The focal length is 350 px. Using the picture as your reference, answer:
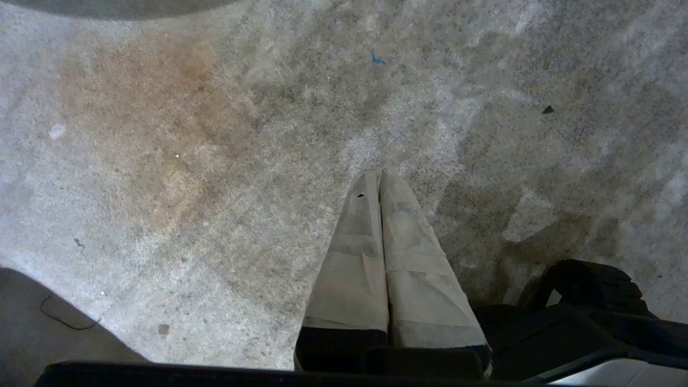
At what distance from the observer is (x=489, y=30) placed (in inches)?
17.35

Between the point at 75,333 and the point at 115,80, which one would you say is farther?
the point at 75,333

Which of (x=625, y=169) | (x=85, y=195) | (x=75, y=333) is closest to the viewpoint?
(x=625, y=169)

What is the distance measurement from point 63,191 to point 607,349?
69.0cm

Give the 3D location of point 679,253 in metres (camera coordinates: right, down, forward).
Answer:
(0.499, 0.078, 0.511)

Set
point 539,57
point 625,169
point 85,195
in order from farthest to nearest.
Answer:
1. point 85,195
2. point 625,169
3. point 539,57

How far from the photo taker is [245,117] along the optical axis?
48.0 cm

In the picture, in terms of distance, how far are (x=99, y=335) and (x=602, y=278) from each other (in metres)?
0.761

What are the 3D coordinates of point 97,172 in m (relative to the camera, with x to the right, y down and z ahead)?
(-0.359, -0.042, 0.508)

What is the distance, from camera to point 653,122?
463 millimetres

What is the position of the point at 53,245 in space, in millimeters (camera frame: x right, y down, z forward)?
(-452, 70, 542)

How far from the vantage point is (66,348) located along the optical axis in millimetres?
591

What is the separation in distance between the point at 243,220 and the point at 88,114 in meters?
0.260

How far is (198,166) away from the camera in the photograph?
50.0 centimetres

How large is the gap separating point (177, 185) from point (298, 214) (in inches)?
7.12

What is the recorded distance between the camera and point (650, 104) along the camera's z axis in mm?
457

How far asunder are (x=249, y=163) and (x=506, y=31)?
38.4 cm

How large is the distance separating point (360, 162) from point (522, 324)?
277 mm

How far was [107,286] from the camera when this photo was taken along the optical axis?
1.828ft

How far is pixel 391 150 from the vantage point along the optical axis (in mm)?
485

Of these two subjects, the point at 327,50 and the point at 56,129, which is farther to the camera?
the point at 56,129

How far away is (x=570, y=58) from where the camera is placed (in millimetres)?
446
